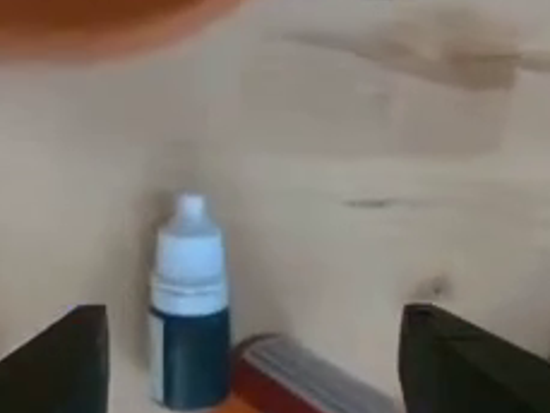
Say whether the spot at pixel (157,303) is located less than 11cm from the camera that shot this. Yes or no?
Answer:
no
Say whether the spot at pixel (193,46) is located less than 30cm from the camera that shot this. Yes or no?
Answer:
yes
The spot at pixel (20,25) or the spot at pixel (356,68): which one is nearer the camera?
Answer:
spot at pixel (20,25)
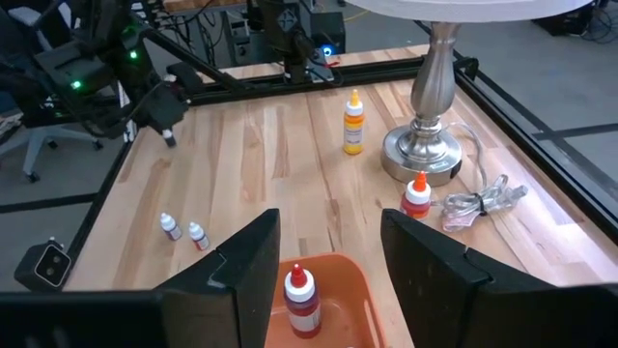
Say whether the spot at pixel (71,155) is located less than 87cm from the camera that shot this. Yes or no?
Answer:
no
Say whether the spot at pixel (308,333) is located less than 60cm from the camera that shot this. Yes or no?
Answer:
yes
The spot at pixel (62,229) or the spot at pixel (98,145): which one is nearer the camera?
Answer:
spot at pixel (62,229)
